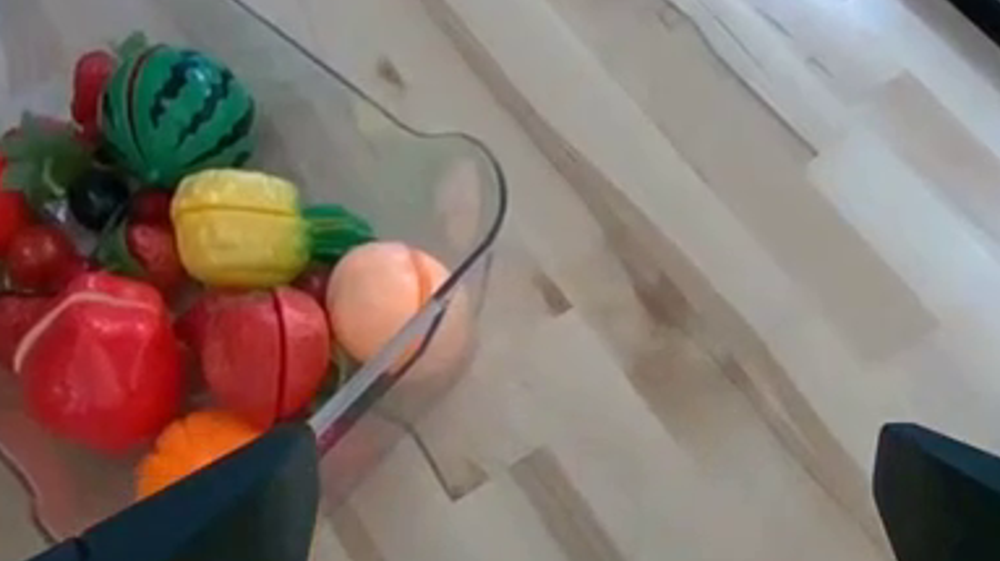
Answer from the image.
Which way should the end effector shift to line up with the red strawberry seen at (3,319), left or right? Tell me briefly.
Looks like left.
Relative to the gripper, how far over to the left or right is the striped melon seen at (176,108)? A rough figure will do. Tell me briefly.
Maybe 6 inches to the left.
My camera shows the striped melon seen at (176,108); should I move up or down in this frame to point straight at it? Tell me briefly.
Shift up.
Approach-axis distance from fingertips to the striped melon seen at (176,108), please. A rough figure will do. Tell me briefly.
10 inches ahead.
